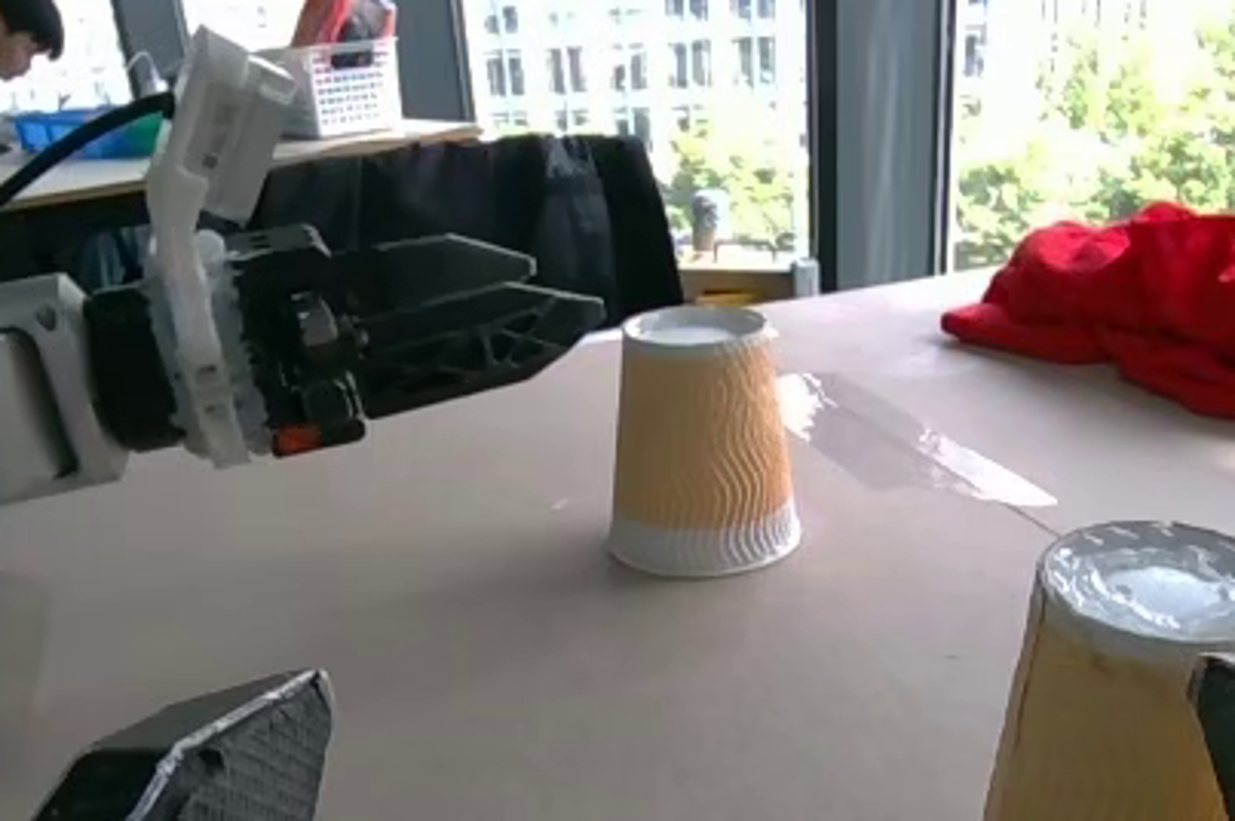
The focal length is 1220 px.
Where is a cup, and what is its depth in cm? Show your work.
Location: (703, 500)
Opposite edges: (704, 307), (704, 577)
Apparent size = 577 - 307 = 270 px
Actual size ≈ 9.7 cm
Depth = focal length * actual size / apparent size = 1220 * 9.7 / 270 = 43.8 cm
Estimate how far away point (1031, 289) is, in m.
0.660
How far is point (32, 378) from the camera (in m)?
0.343
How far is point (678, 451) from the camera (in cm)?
42.5
